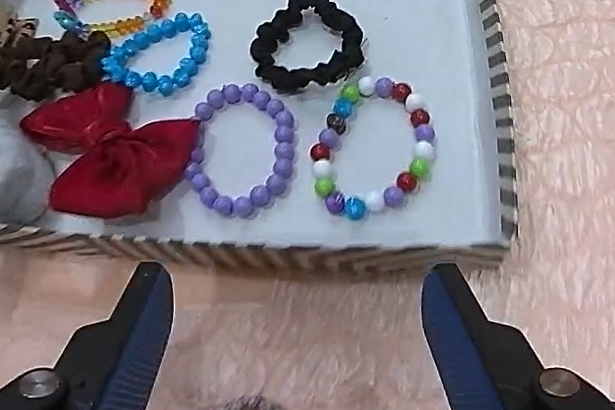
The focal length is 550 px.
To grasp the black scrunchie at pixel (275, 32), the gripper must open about 58 millimetres.
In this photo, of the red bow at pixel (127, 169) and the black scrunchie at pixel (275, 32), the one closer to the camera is the red bow.
